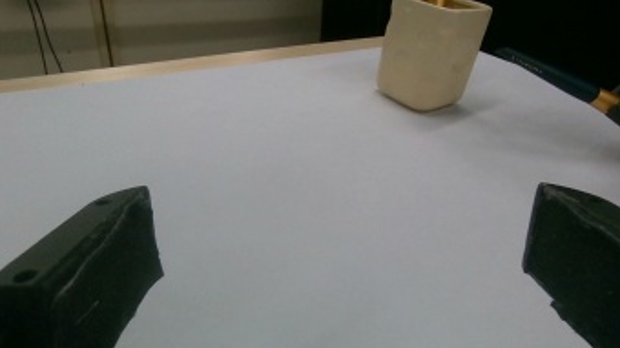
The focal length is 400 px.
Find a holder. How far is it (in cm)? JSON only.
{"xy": [433, 46], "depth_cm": 38.8}
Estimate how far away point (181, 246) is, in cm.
23.6
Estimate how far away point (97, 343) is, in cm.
6.8
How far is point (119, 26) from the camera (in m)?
1.411
